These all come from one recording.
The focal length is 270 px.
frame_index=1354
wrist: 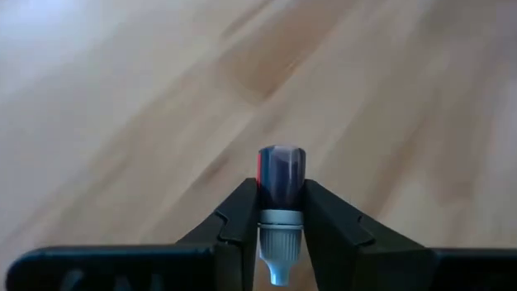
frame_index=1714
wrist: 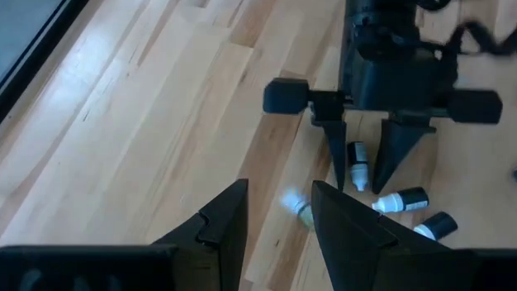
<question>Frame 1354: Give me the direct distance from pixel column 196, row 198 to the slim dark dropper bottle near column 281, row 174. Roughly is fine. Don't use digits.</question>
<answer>Five centimetres</answer>
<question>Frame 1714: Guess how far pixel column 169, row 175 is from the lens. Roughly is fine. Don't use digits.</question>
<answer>Thirty centimetres</answer>
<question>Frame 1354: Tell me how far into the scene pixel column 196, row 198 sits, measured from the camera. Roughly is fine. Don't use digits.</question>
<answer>Twelve centimetres</answer>
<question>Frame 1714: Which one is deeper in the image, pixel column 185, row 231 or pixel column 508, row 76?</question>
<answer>Pixel column 508, row 76</answer>
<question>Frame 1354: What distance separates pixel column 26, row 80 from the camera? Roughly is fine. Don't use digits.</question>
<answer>Thirteen centimetres</answer>
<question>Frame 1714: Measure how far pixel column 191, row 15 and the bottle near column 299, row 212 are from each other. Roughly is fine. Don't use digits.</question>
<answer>Thirty centimetres</answer>
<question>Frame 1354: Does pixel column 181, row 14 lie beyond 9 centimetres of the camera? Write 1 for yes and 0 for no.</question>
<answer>1</answer>
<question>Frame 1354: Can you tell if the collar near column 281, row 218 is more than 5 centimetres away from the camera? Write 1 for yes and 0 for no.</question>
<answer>1</answer>
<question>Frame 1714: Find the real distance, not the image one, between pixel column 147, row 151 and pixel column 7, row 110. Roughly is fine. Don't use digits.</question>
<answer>Twenty-one centimetres</answer>
